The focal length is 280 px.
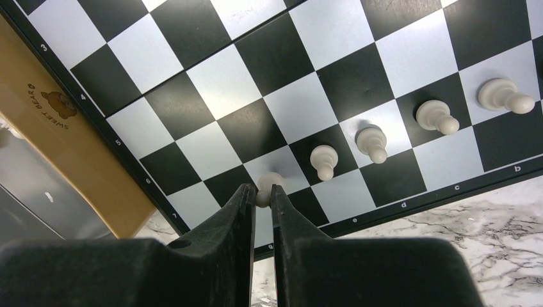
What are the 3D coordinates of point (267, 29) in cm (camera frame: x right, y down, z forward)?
(-0.3, -6.3, 13.8)

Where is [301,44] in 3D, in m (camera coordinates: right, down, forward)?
(0.014, -0.056, 0.139)

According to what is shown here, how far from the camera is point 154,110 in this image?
165 mm

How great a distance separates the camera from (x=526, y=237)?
19.2cm

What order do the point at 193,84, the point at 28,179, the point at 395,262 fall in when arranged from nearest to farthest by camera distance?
1. the point at 395,262
2. the point at 193,84
3. the point at 28,179

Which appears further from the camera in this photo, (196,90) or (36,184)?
(36,184)

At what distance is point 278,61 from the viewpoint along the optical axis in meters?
0.144

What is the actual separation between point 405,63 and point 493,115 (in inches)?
2.19

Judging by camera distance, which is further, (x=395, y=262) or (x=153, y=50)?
(x=153, y=50)

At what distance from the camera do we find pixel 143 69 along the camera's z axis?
0.154 m

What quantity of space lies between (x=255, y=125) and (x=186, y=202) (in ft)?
0.255

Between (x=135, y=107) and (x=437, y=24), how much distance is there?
0.547ft

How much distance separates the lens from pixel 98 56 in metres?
0.154

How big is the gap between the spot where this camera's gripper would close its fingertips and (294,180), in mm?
32

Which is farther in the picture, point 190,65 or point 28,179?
point 28,179

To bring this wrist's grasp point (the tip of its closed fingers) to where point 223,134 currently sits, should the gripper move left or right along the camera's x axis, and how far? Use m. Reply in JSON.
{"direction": "left", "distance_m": 0.025}

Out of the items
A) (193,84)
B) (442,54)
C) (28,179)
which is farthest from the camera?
(28,179)

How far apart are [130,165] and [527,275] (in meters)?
0.299

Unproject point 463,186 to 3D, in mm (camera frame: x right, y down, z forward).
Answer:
(113, 19, 163)

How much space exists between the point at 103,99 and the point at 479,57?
205 mm

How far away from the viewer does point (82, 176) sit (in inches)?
6.30

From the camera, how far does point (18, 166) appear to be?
213mm

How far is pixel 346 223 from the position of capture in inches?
7.28

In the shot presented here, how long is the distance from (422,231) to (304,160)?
0.109 m

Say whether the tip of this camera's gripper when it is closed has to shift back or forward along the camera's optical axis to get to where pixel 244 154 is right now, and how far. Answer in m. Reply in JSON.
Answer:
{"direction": "forward", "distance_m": 0.021}

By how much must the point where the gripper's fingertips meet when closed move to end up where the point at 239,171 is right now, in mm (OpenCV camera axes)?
(-16, -8, 27)

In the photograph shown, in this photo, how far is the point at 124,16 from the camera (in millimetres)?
143
